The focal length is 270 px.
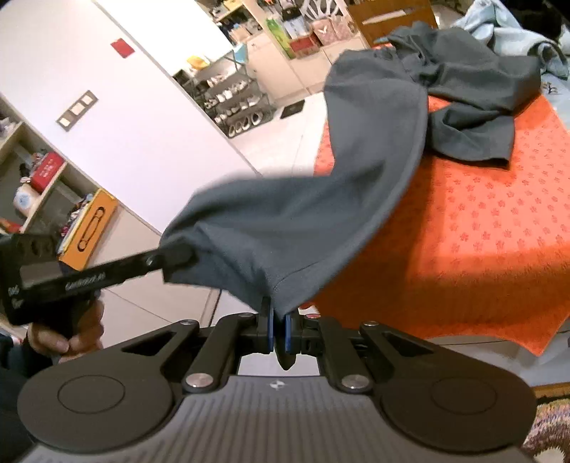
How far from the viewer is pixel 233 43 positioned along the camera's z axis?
7.456ft

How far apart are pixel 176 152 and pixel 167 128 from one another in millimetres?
171

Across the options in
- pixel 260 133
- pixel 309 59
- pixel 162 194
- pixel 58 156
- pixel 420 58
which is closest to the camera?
pixel 420 58

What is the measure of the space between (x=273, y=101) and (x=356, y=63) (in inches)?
101.47

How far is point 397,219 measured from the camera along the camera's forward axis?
1.091 feet

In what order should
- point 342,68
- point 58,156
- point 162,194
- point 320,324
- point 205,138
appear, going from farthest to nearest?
point 205,138 → point 162,194 → point 58,156 → point 342,68 → point 320,324

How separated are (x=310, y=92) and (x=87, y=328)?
3055mm

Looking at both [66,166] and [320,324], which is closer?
[320,324]

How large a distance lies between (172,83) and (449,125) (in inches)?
70.09

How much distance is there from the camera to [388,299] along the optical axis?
33.9 centimetres

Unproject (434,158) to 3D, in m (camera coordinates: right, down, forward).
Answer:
(0.238, -0.129, 0.345)

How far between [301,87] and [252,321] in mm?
3081

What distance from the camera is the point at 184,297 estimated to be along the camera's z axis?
1437mm

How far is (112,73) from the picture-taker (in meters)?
1.101

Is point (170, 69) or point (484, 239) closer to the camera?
point (484, 239)

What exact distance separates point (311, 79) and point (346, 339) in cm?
301.5

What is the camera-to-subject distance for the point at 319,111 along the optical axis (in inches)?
90.41

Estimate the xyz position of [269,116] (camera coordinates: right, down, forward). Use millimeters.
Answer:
(-117, -1461, 2858)

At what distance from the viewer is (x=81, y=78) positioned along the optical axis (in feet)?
3.056

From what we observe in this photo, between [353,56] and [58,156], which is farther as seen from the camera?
[58,156]

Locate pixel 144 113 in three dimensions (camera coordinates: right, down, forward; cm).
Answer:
(-81.3, -77.9, 131.5)

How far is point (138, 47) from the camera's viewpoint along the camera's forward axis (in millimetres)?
1231

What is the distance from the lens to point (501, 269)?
0.230 m
